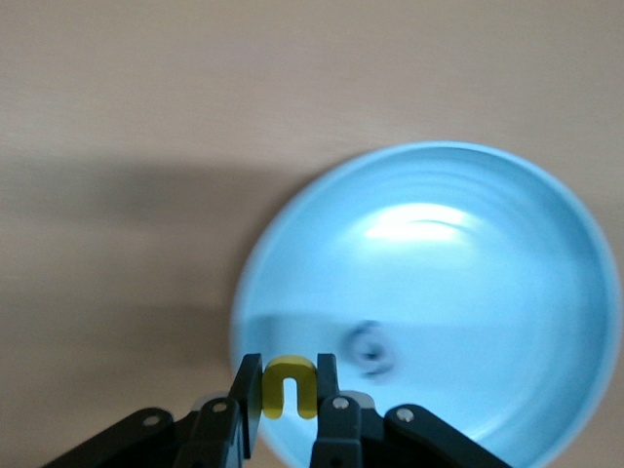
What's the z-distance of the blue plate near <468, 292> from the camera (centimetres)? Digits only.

21.0

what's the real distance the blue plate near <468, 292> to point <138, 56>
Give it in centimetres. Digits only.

21.4

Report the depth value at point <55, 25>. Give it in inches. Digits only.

7.2

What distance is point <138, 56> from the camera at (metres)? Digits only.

0.188

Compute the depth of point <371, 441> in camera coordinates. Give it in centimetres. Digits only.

10.6

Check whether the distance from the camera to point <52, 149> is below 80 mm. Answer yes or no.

No

